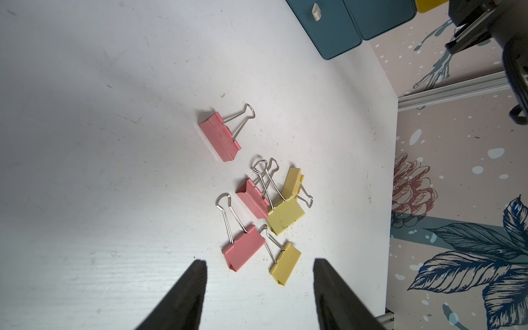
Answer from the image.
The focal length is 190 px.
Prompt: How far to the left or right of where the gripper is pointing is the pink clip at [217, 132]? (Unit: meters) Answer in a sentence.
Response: Relative to the jaws, the side-to-side position of the pink clip at [217, 132] is 0.049 m left.

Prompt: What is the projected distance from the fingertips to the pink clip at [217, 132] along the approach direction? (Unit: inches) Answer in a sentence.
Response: The forward offset of the pink clip at [217, 132] from the gripper's fingertips along the tool axis is 5.4 in.

